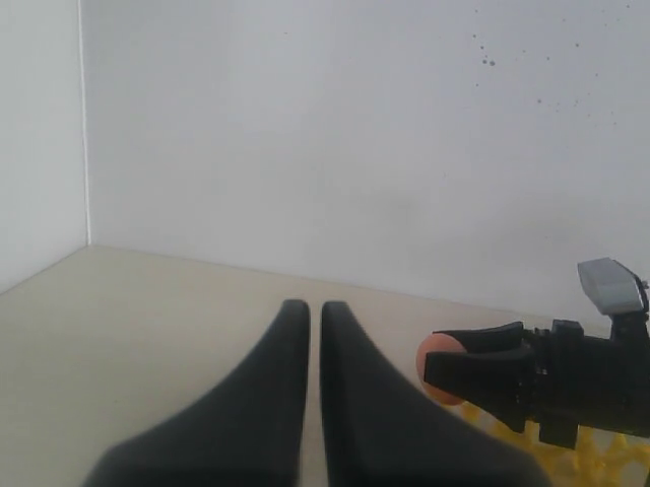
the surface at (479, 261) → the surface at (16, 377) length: 542 millimetres
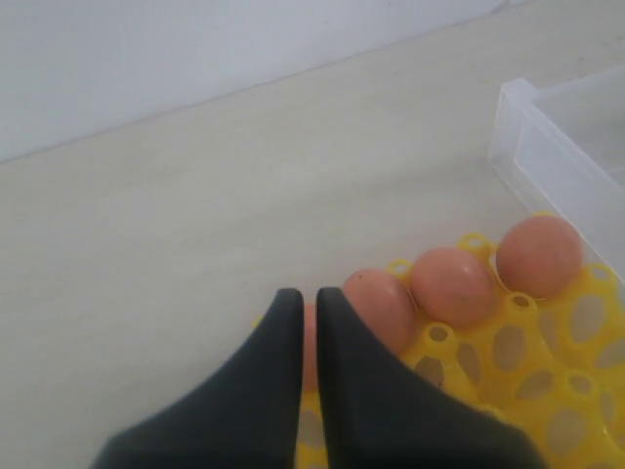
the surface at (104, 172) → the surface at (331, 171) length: 236 millimetres
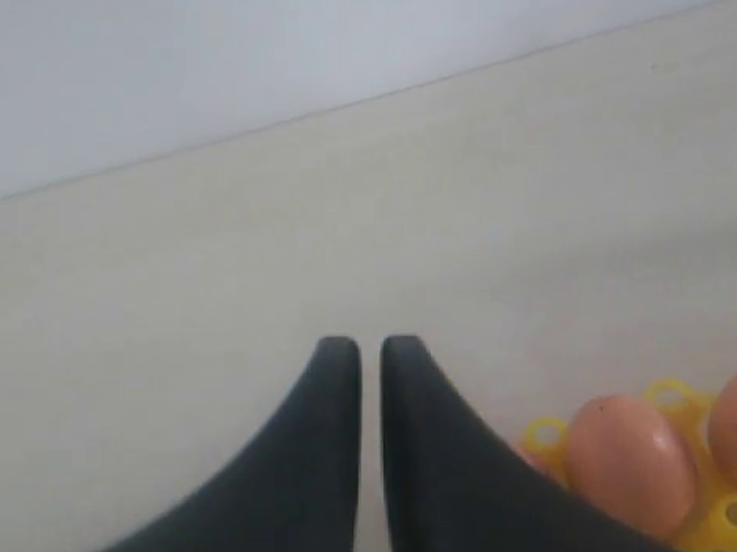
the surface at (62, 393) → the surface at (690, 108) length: 392 millimetres
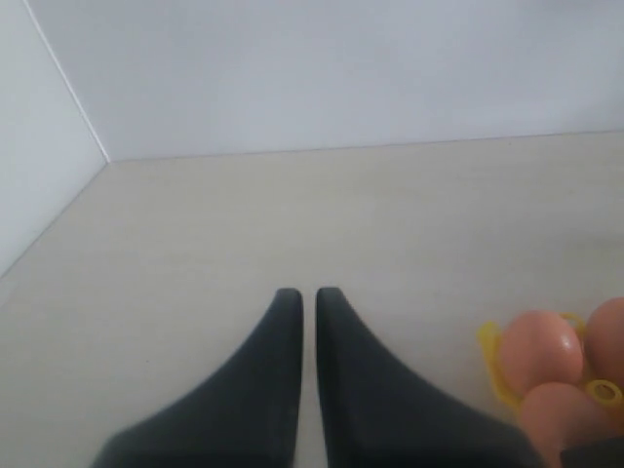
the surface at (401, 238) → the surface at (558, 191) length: 140 millimetres
